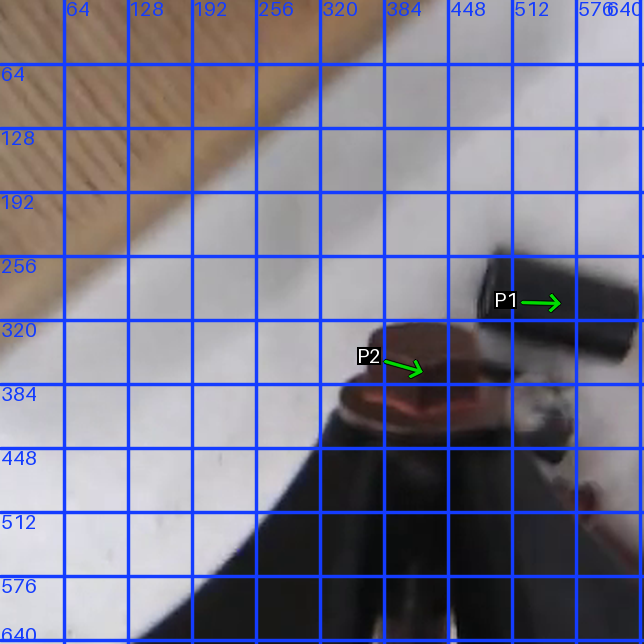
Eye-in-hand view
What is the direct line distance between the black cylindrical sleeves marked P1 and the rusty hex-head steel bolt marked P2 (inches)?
4.9
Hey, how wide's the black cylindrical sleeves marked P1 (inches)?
0.8
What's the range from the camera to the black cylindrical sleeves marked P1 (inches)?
8.7
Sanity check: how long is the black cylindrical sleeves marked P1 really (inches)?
1.5
